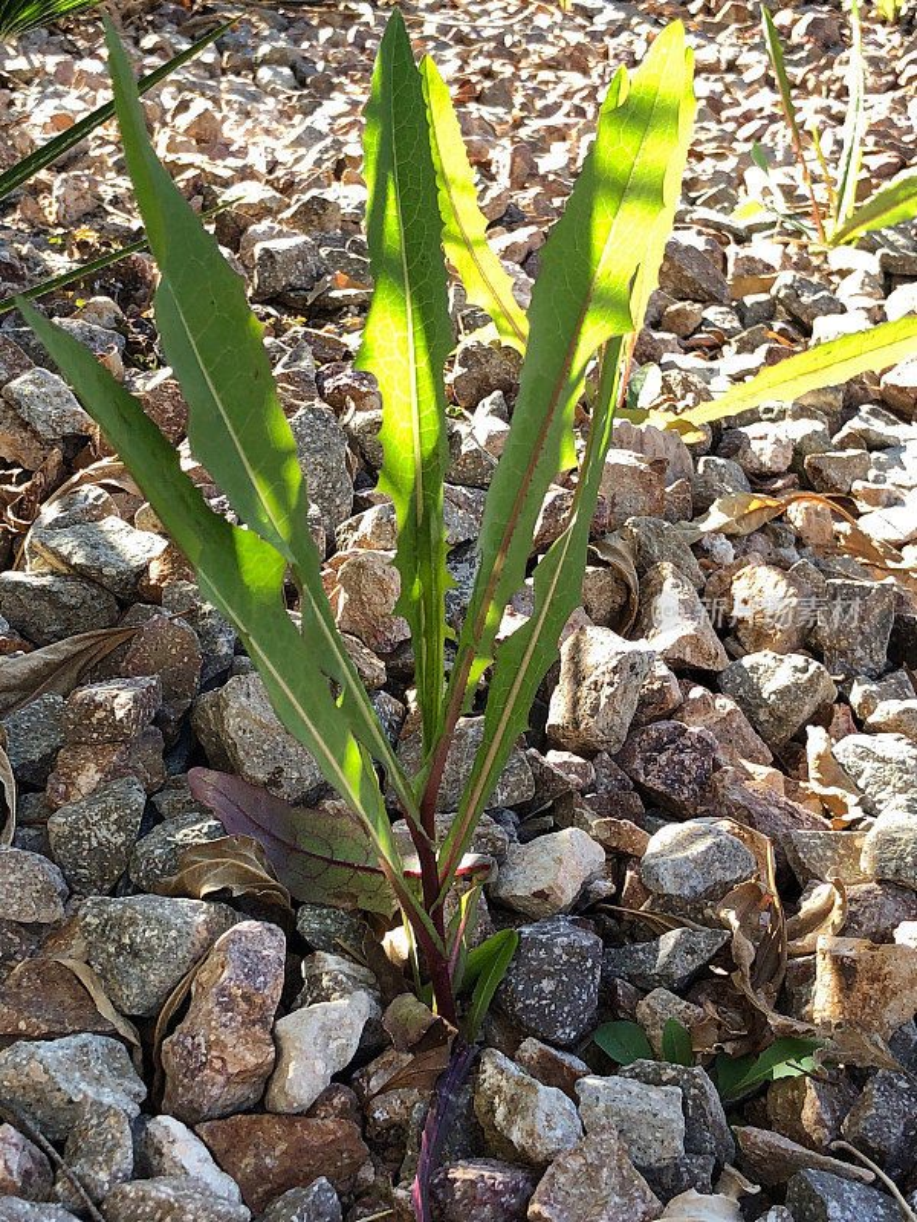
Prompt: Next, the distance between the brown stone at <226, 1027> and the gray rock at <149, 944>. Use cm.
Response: 2.6 cm.

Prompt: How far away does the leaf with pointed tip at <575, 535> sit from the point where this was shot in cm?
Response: 37.0 cm.

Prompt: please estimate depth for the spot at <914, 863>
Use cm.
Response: 43.4 cm.

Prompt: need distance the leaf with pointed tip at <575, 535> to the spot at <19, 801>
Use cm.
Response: 15.4 cm.

